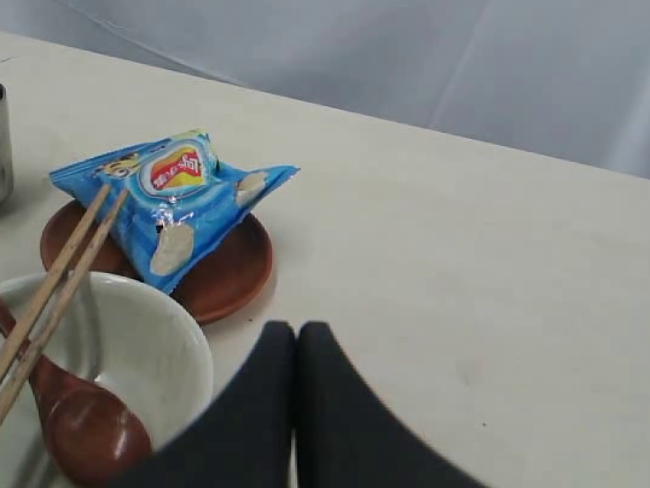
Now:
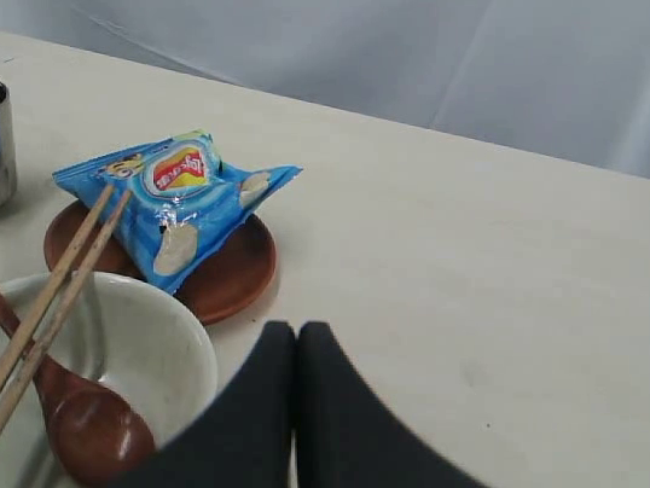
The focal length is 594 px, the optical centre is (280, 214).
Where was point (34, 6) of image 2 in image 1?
[32, 6]
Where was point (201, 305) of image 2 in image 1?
[197, 304]
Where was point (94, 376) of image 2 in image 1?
[90, 376]
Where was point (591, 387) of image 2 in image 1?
[588, 387]
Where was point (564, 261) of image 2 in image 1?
[562, 261]
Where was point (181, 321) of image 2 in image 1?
[178, 321]
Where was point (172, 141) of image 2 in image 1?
[169, 141]
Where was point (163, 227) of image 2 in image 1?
[160, 227]
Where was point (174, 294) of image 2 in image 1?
[171, 293]
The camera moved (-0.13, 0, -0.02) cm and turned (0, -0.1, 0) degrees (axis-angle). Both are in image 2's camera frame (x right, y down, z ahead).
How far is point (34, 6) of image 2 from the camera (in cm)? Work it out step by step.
In image 1: (32, 6)
Lens distortion: small
Corrected for the turn = (32, 6) rotated by (0, 0.1, 0) degrees = (33, 6)
Disparity in x = 33 - 34 = -1 px, too small to triangulate
Depth ≈ 91.5 cm
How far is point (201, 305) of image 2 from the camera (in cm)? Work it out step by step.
In image 1: (197, 304)
Lens distortion: small
Corrected for the turn = (197, 304) rotated by (0, 0.1, 0) degrees = (198, 304)
Disparity in x = 198 - 201 = -3 px, too small to triangulate
Depth ≈ 37.3 cm
